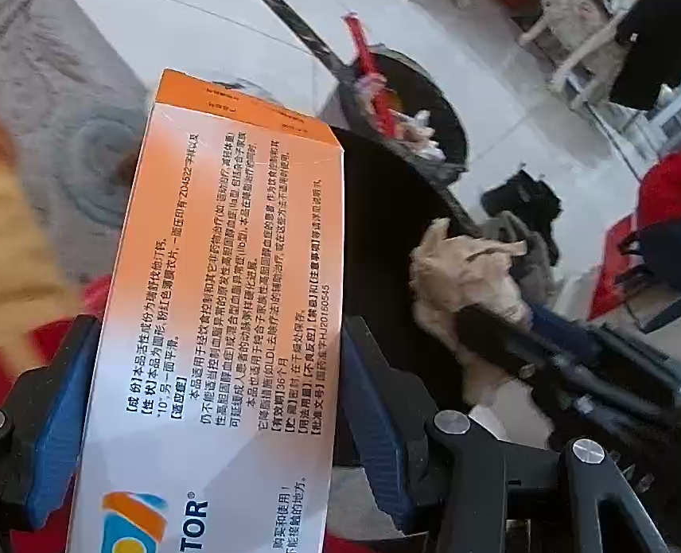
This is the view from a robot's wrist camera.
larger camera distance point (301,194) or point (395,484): point (301,194)
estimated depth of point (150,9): 934 mm
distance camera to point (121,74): 812 mm
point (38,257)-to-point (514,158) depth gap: 1402 mm
